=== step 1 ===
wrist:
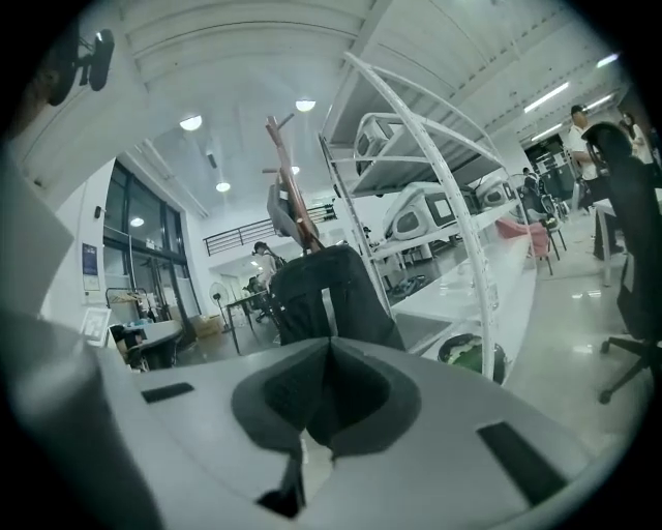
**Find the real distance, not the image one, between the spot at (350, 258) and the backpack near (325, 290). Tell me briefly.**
Somewhere around 129 millimeters.

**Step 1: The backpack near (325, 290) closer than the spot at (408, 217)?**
Yes.

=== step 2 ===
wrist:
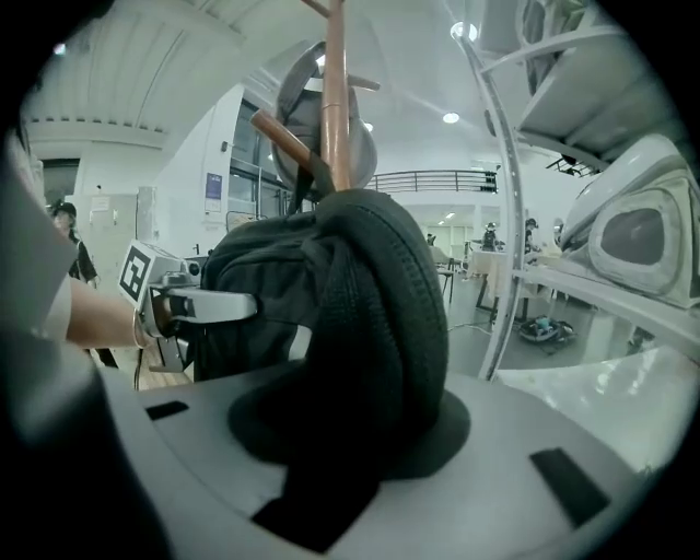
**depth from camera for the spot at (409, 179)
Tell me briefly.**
Maybe 4987 millimeters.

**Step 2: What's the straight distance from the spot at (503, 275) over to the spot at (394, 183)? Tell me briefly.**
Best guess: 5202 millimeters.

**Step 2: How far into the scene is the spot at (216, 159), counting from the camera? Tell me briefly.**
Estimated at 2036 millimeters.

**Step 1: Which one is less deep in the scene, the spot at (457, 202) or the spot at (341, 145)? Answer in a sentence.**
The spot at (457, 202) is the nearer one.

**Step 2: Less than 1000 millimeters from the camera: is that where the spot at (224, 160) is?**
No.

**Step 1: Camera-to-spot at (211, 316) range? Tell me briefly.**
About 3999 millimeters.

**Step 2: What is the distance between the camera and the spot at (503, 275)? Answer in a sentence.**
Its depth is about 1203 millimeters.

